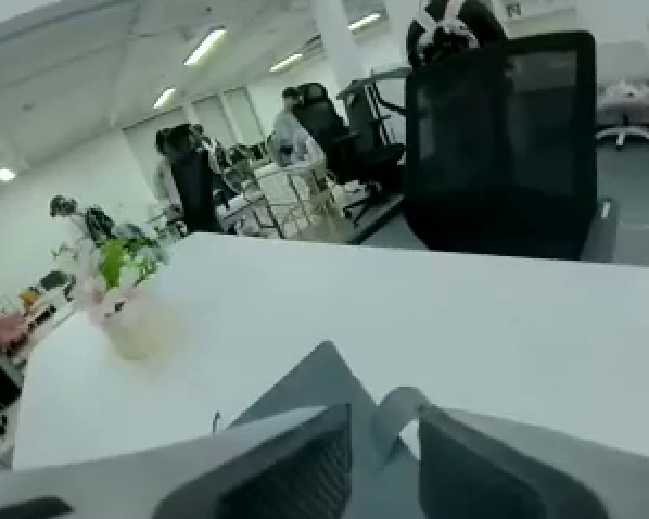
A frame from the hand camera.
Of the two, the point at (320, 213) and the table at (554, 331), the farther is the point at (320, 213).
The vector from the point at (350, 250) to the table at (554, 331) has a length of 33 centimetres.
The scene depth at the point at (393, 474) is 19 centimetres.
Measured from the camera, the point at (552, 7) is 192 centimetres away.
